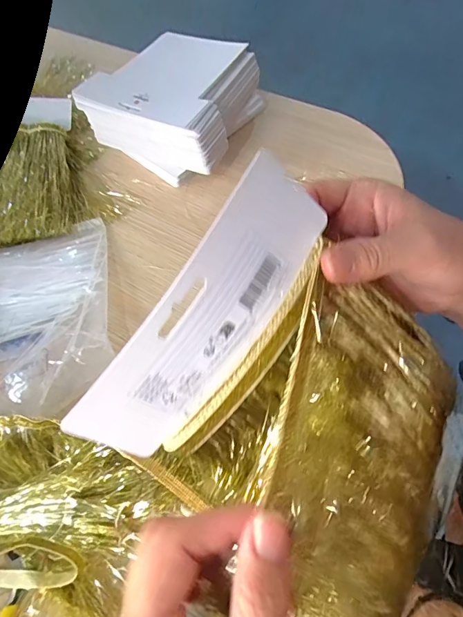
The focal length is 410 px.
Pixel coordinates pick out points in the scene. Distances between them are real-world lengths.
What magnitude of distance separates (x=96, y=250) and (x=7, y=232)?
0.105 m

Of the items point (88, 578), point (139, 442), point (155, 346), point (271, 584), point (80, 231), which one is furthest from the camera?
point (80, 231)

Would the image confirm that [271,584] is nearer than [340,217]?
Yes

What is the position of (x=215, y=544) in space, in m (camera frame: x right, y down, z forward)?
(-0.006, 0.095, 0.164)

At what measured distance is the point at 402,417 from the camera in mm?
212

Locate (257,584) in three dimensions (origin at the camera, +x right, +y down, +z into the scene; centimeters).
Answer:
(0.9, 10.0, 14.7)

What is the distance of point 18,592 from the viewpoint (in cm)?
29.2

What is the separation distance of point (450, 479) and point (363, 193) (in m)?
0.382

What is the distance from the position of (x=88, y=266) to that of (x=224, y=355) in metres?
0.288

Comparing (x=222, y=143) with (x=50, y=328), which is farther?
(x=222, y=143)

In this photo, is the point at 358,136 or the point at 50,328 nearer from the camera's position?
the point at 50,328

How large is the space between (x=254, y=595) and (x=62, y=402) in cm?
27.5

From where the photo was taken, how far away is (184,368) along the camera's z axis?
0.656 ft

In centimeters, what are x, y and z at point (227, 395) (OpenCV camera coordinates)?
(-0.2, 4.4, 20.5)

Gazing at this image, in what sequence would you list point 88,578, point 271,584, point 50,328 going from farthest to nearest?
1. point 50,328
2. point 88,578
3. point 271,584

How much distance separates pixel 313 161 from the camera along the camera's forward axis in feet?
1.651

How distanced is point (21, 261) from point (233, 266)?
0.346 meters

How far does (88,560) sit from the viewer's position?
29.6 cm

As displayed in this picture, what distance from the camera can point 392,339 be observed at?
0.226m

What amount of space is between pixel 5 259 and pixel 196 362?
1.142ft

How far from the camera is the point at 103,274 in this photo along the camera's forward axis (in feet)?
1.422

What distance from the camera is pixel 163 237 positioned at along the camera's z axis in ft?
1.513

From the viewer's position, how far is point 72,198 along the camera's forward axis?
49.4 centimetres
